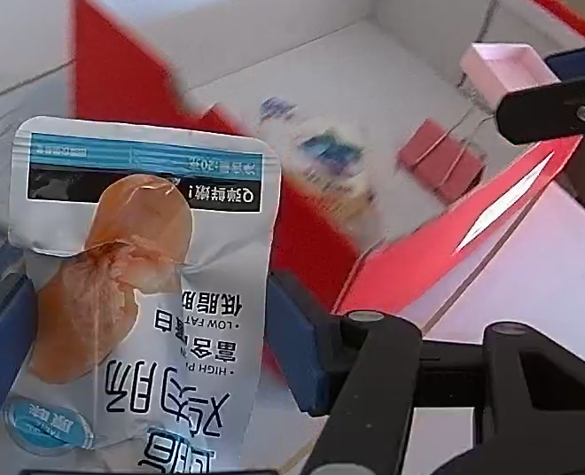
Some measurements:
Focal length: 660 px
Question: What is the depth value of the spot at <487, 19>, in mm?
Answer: Roughly 394 mm.

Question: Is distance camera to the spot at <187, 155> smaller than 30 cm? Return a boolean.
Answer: true

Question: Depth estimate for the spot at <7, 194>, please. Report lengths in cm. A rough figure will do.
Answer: It's 33 cm away.

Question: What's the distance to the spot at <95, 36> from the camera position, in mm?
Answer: 303 mm from the camera.

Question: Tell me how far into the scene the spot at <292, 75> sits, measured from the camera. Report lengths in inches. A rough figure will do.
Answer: It's 17 in away.

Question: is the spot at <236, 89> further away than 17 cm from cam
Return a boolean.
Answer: true

